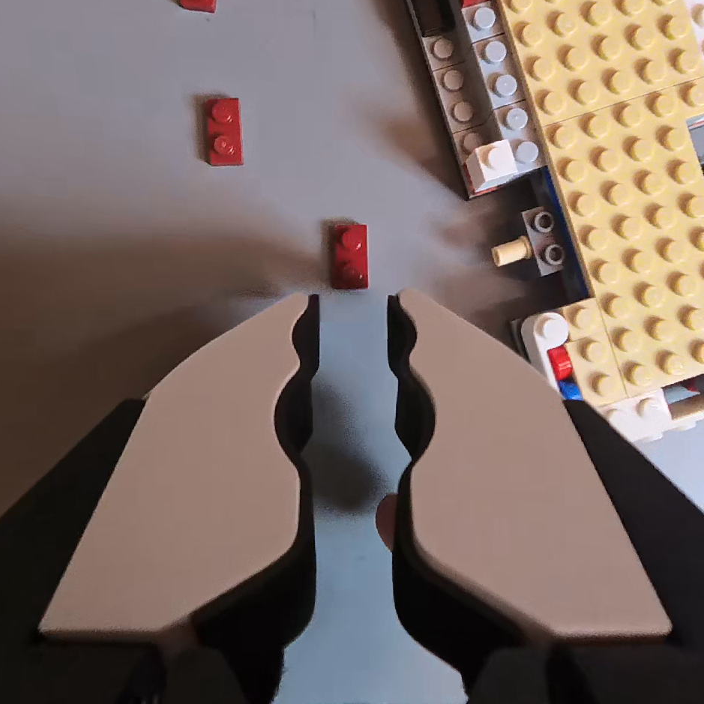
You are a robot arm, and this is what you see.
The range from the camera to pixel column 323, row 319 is 15.4 cm.
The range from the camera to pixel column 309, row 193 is 15.3 cm.
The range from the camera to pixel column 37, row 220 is 15.2 cm.
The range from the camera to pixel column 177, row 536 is 7.4 cm.
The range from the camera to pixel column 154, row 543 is 7.3 cm.
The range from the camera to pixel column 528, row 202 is 15.4 cm.
